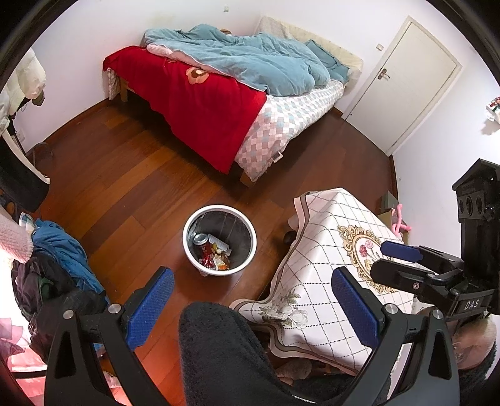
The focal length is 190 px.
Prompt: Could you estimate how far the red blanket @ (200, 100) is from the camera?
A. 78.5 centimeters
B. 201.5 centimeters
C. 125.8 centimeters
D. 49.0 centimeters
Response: A

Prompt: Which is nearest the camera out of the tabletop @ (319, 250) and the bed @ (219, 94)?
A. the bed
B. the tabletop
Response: B

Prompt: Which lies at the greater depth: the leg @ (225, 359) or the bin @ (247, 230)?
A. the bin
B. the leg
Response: A

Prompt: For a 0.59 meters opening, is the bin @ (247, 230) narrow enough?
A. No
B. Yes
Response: B

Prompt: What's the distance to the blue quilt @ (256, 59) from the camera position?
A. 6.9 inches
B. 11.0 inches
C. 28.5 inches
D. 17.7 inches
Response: C

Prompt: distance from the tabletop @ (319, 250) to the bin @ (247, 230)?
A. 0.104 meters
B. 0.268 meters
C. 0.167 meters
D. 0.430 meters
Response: B

